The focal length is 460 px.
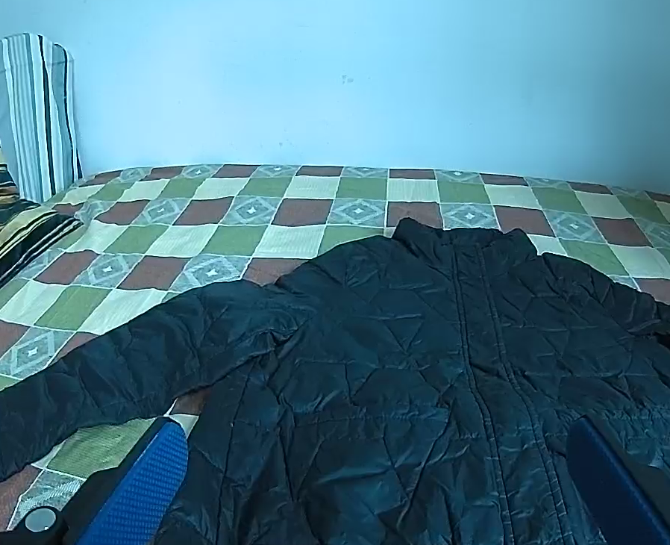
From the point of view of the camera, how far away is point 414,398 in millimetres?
405

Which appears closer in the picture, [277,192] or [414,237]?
[414,237]

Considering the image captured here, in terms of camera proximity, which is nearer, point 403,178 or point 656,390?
point 656,390

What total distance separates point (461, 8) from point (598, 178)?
50.2 centimetres

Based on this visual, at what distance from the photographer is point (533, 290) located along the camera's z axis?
22.59 inches

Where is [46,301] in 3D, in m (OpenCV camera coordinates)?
(-0.471, 0.041, 0.640)

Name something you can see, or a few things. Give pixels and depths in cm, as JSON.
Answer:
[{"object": "checkered bed", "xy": [244, 237], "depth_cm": 77.5}, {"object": "black jacket", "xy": [423, 423], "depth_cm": 37.1}]

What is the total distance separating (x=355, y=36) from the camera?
3.031 feet

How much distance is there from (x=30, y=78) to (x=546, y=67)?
1.276 metres

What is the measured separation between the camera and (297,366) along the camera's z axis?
1.517ft

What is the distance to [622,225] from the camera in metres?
0.738

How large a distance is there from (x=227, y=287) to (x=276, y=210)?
30.6 cm

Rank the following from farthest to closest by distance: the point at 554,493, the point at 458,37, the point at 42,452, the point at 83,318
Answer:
the point at 458,37 > the point at 83,318 > the point at 42,452 > the point at 554,493

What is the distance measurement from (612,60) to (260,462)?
1.069 m

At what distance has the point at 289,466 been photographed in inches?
13.76

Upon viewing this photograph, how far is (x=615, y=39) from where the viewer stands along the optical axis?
813 mm

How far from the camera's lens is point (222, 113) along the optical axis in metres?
1.067

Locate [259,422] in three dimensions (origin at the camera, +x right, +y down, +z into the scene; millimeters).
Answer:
(-69, 132, 391)
